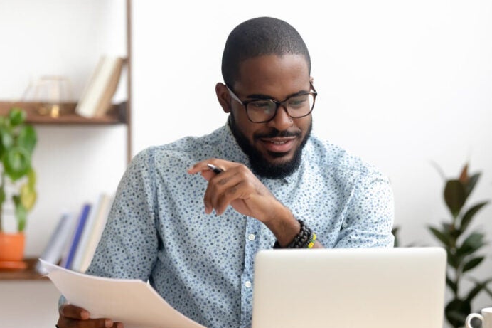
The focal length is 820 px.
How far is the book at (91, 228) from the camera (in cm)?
283.6
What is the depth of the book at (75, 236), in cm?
285.2
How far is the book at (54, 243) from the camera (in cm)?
290.8
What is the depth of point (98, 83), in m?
2.869
